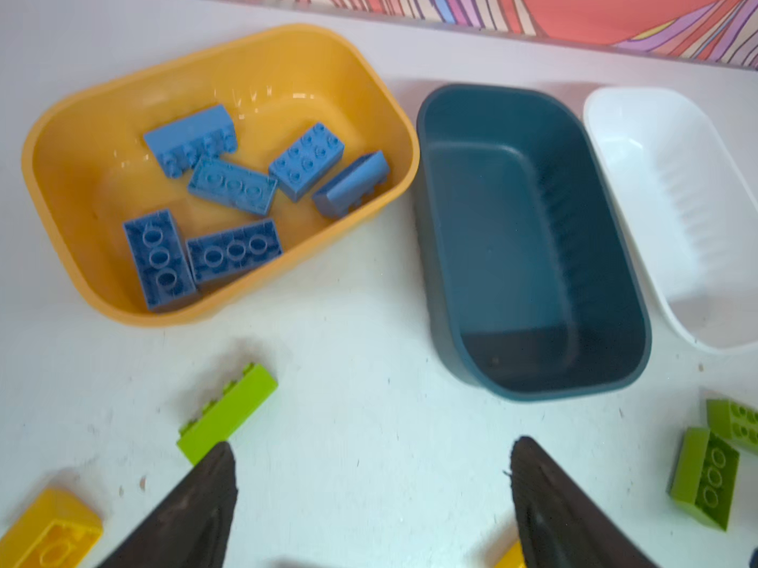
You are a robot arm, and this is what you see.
Down or up — which way should the gripper shift in the frame to retreat from the yellow container seen at (51, 167)?
1) down 2) up
Answer:
1
Toward the green brick seen at (227, 422), how far does the yellow container seen at (51, 167) need to go in each camera direction: left/right, up/down, forward/back?
1) left: 4.6 inches, down: 5.9 inches, back: 0.2 inches 2) right: 4.6 inches, up: 5.9 inches, back: 0.2 inches 3) left: 4.6 inches, up: 5.9 inches, back: 0.2 inches 4) right: 4.6 inches, down: 5.9 inches, back: 0.2 inches
Answer:
4
